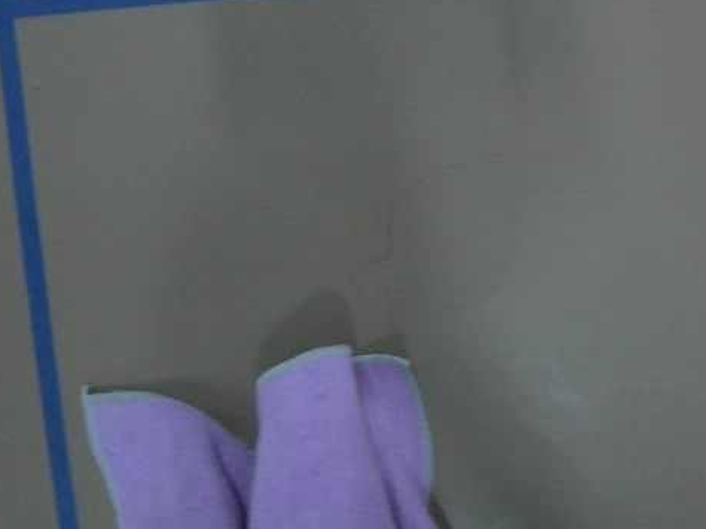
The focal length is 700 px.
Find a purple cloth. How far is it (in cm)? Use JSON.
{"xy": [336, 480], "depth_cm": 29.7}
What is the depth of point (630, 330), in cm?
33.7
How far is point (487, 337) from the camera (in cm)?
34.0
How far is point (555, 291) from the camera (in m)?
0.337
